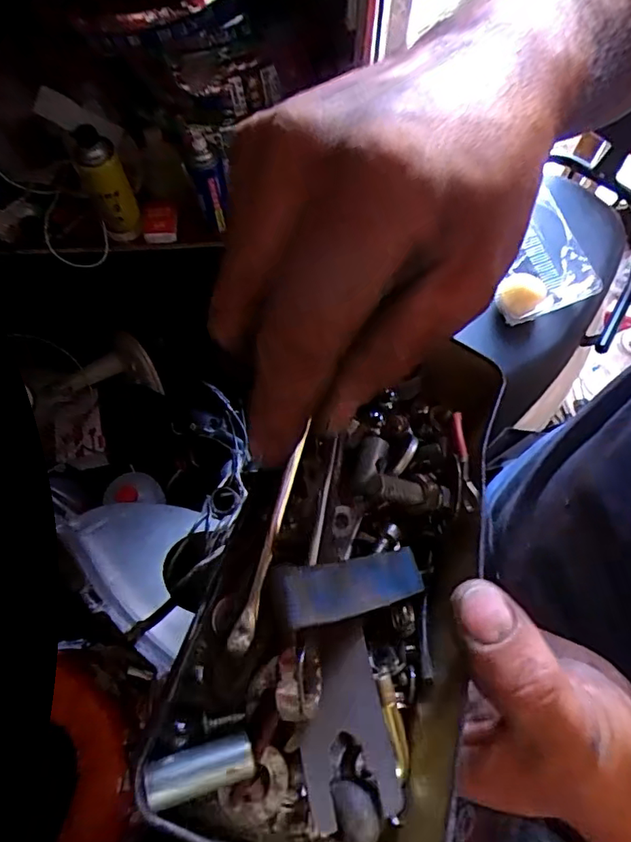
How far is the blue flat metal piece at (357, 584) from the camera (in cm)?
17.5
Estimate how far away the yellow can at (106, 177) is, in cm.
85.4
